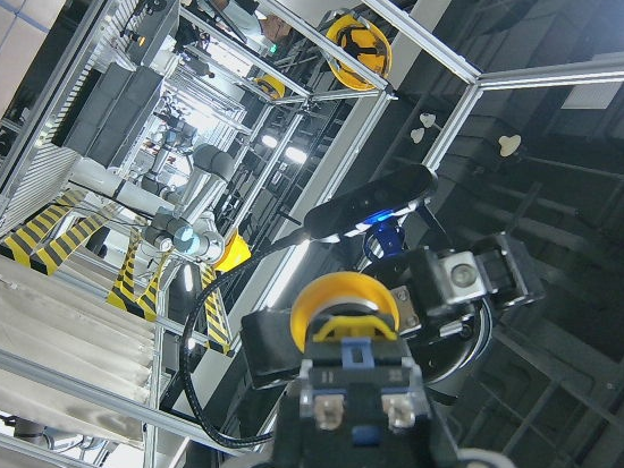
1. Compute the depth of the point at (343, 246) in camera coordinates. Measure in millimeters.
327 millimeters
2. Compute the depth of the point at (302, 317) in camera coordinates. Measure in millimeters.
184 millimeters
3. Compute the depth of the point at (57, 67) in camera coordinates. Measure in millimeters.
1662 millimeters
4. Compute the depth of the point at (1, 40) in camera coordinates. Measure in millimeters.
904 millimeters
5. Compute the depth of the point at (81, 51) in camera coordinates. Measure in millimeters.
1666 millimeters
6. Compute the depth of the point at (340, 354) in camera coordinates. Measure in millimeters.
154 millimeters
